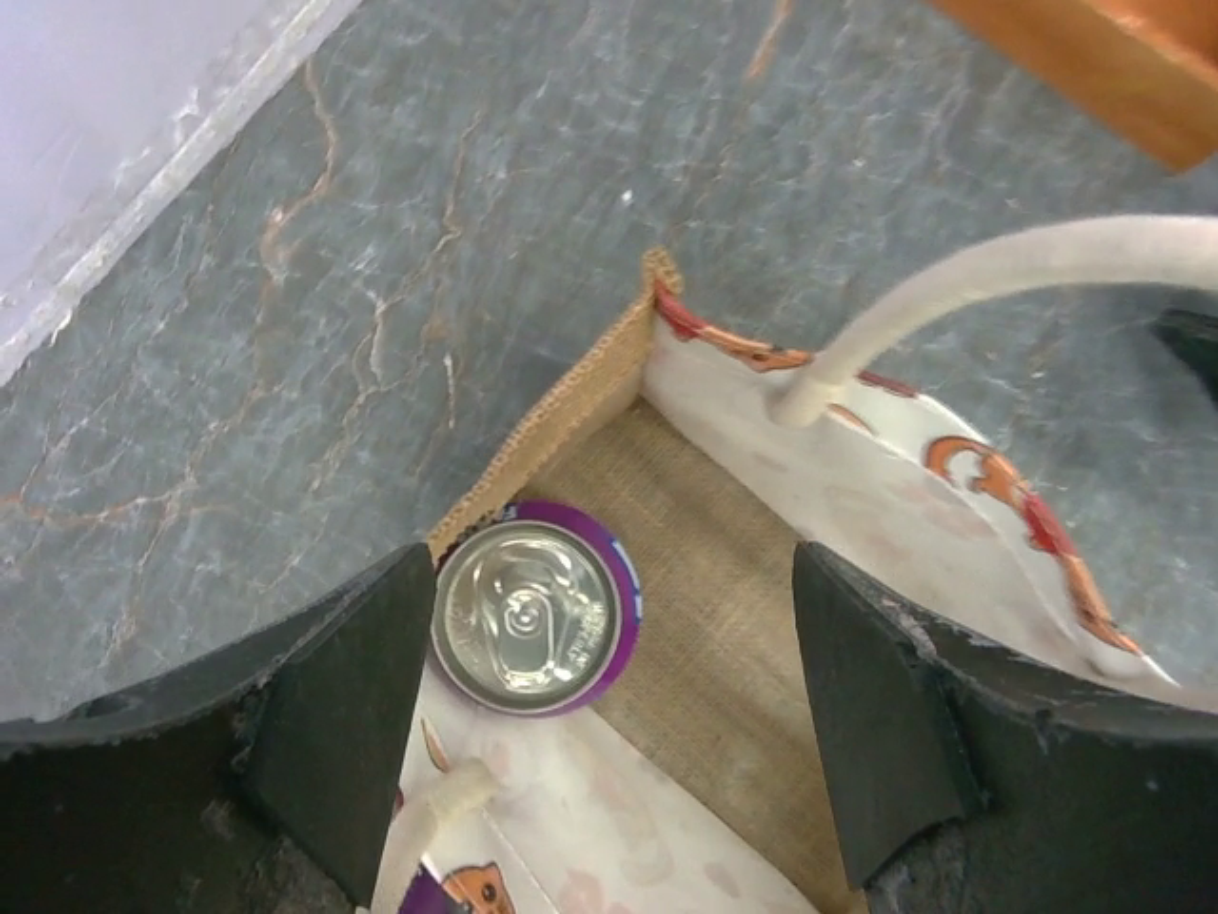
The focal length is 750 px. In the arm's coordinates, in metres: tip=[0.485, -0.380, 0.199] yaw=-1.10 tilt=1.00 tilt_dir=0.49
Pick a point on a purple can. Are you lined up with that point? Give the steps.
Purple can: at (539, 598)
Spot straight below the gripper: (621, 550)
Offset right in the picture ≈ -0.022 m
Offset up in the picture ≈ -0.013 m
Picture right, in the arm's axes = (cos(yaw), sin(yaw)) = (cos(-1.10), sin(-1.10)) = (0.454, -0.891)
Picture up, in the arm's axes = (-sin(yaw), cos(yaw)) = (0.891, 0.454)
Move = offset right * picture right + offset up * picture up = -0.022 * (0.454, -0.891) + (-0.013) * (0.891, 0.454) = (-0.022, 0.014) m
Goal = tip + move = (0.485, -0.380) + (-0.022, 0.014) = (0.463, -0.366) m
Length of the move = sqrt((-0.022)^2 + 0.014^2) = 0.026 m
Lined up (within 0.02 m)? 0.026 >= 0.02, so no
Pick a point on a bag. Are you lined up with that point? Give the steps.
Bag: at (705, 503)
Spot straight below the gripper: (621, 550)
Offset right in the picture ≈ 0.032 m
Offset up in the picture ≈ 0.019 m
Picture right, in the arm's axes = (cos(yaw), sin(yaw)) = (cos(-1.10), sin(-1.10)) = (0.454, -0.891)
Picture up, in the arm's axes = (-sin(yaw), cos(yaw)) = (0.891, 0.454)
Move = offset right * picture right + offset up * picture up = 0.032 * (0.454, -0.891) + 0.019 * (0.891, 0.454) = (0.031, -0.020) m
Goal = tip + move = (0.485, -0.380) + (0.031, -0.020) = (0.516, -0.400) m
Length of the move = sqrt(0.031^2 + (-0.020)^2) = 0.037 m
Lined up (within 0.02 m)? 0.037 >= 0.02, so no
